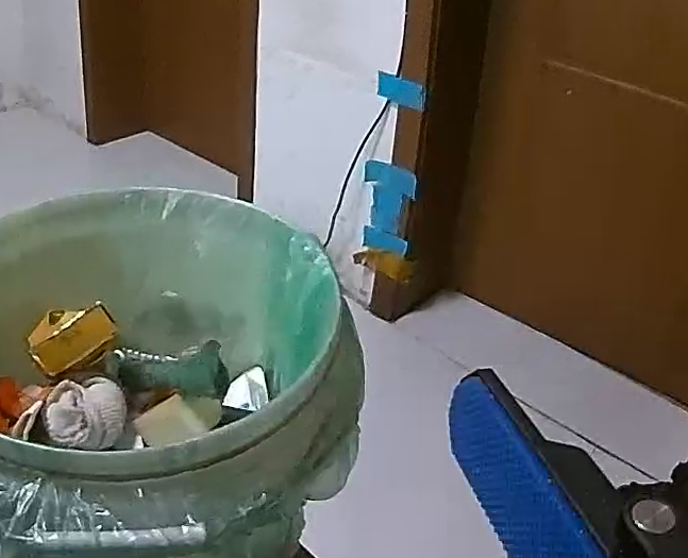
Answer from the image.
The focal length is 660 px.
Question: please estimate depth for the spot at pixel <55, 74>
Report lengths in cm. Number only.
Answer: 228.7

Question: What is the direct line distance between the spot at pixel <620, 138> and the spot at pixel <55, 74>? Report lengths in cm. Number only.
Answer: 205.0

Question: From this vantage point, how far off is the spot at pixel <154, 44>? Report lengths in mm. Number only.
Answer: 2154

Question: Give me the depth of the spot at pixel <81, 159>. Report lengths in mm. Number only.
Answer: 2139

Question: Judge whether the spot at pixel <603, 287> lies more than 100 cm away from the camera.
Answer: Yes.

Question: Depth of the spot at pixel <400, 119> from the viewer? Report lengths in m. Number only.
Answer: 1.338

